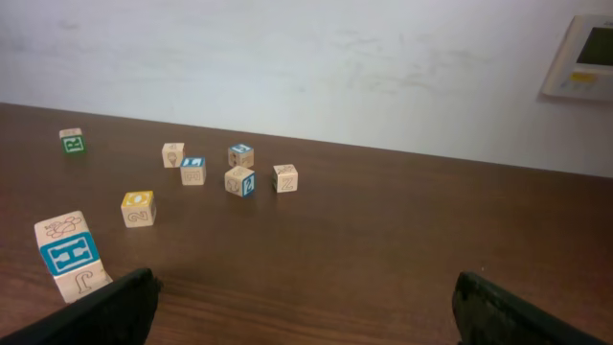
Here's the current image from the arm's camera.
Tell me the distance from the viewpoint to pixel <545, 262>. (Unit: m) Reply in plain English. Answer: The range from the camera to pixel <545, 262> is 0.368 m.
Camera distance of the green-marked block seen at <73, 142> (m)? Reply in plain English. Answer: The camera is separated from the green-marked block seen at <73, 142> by 0.504 m.
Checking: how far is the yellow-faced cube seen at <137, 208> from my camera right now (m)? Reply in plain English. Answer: The camera is separated from the yellow-faced cube seen at <137, 208> by 0.355 m.
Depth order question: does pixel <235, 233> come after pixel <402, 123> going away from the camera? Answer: no
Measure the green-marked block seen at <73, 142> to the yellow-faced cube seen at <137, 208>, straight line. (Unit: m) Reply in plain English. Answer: A string stretched from the green-marked block seen at <73, 142> to the yellow-faced cube seen at <137, 208> would measure 0.255 m.
